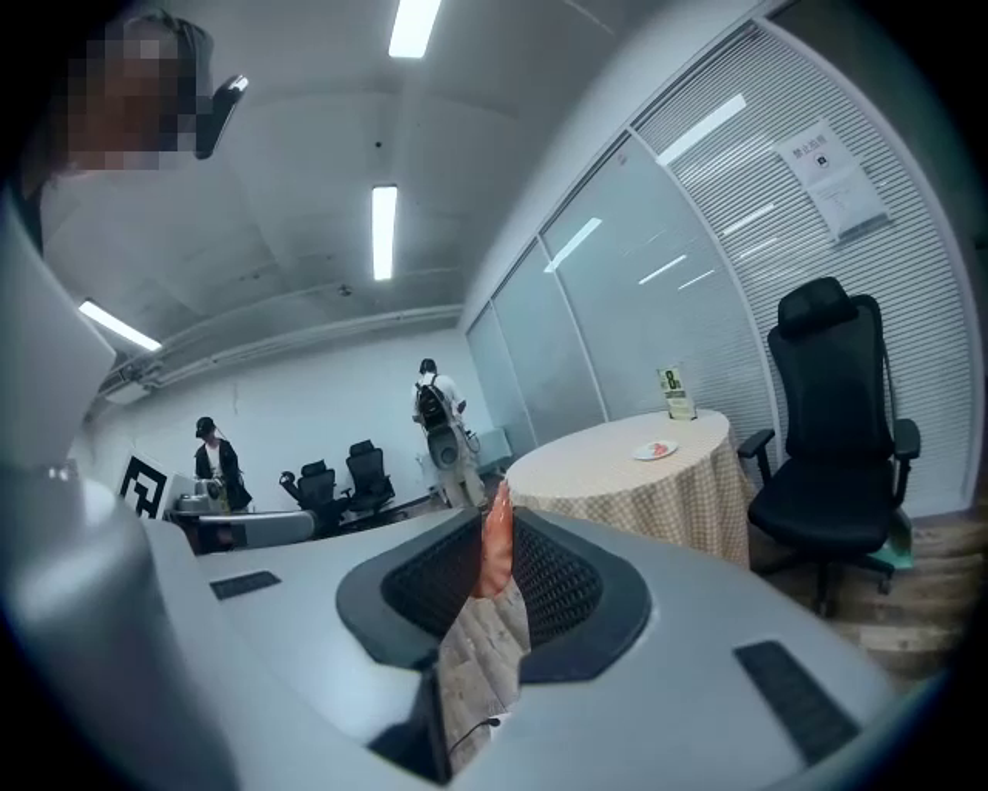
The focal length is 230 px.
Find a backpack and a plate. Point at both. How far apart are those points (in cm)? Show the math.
Backpack: pixel (429, 402), depth ≈ 218.2 cm
Plate: pixel (659, 448), depth ≈ 67.9 cm
Offset across the image ≈ 118.2 cm
Depth offset = 218.2 - 67.9 = 150.3 cm
Distance = √(offset across the image² + depth offset²) = √(118.2² + 150.3²) = 191.2 cm
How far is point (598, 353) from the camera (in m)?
1.61
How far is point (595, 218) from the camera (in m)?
1.28
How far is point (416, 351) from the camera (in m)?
3.43
